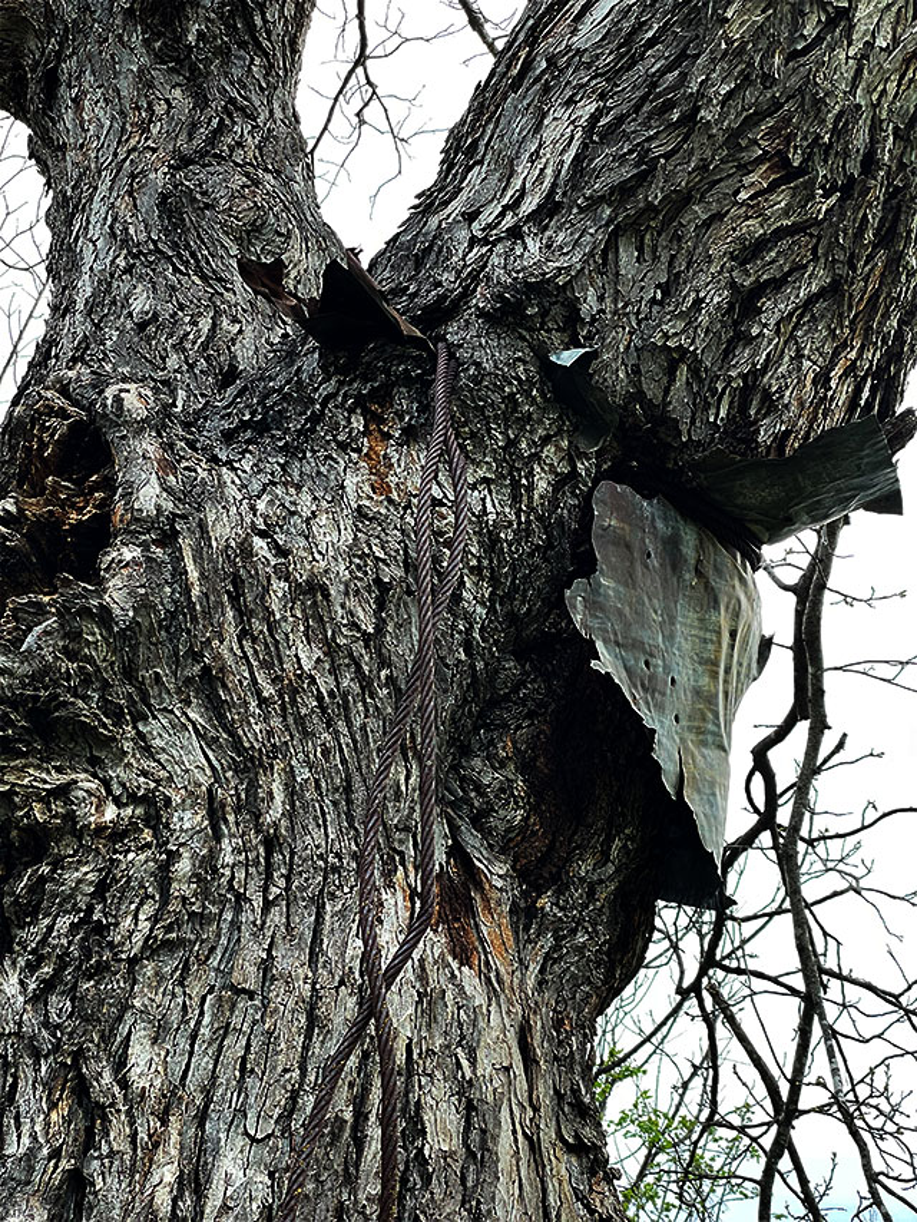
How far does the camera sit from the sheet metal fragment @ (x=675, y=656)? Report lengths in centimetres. 171.0
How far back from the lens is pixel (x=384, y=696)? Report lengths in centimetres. 152.5
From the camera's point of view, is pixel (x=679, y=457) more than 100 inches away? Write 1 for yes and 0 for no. 0
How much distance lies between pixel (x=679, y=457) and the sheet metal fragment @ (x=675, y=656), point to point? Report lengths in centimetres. 21.0
